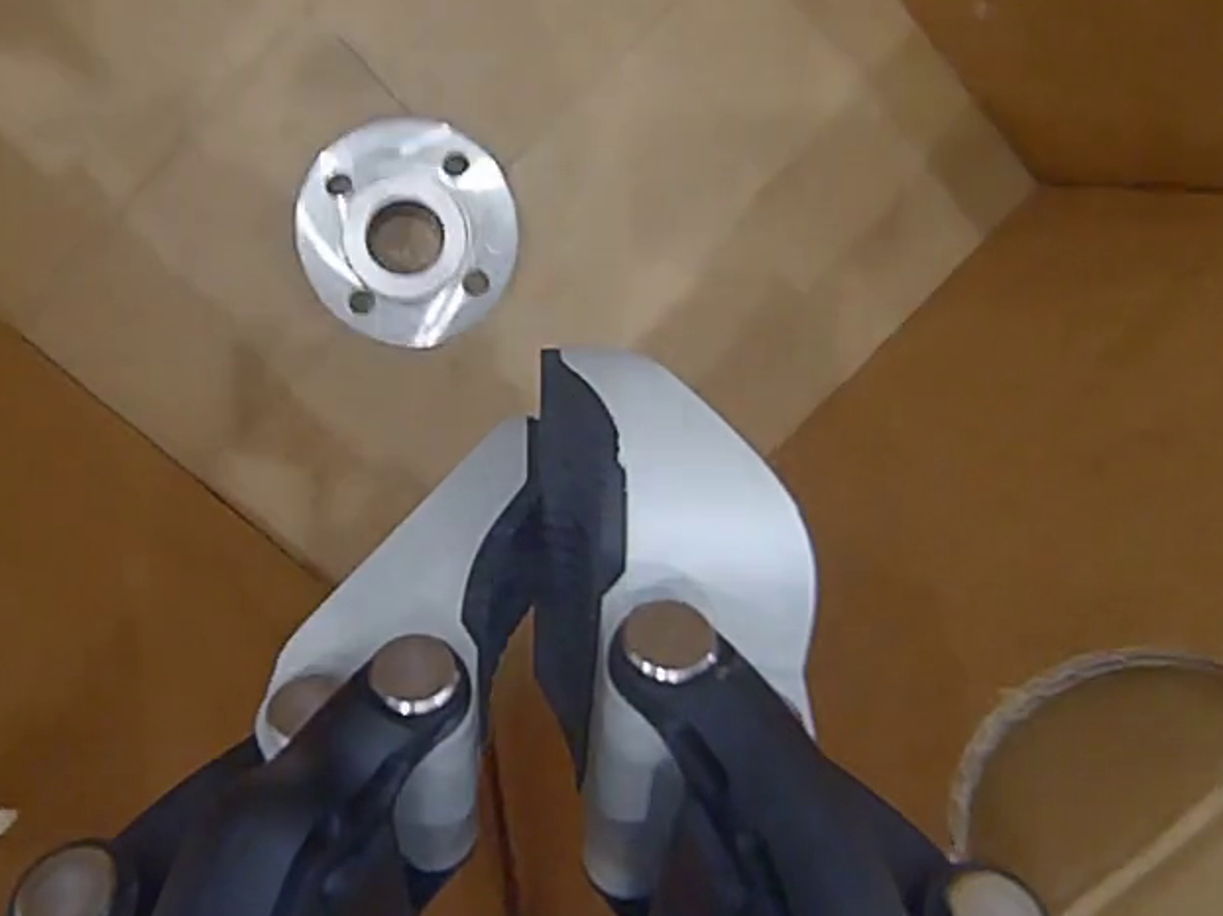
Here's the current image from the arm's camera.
Quick one: in the image, is the box at (1168, 16) right of the round metal flange at (407, 219) or left of it? Return JSON.

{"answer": "right"}

Looking at the frame, which way is the box at (1168, 16) from the round metal flange at (407, 219), up or down? Return JSON.

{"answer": "up"}

Do you think the round metal flange at (407, 219) is narrow enough for the gripper fingers if they open to 10 centimetres? Return JSON.

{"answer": true}

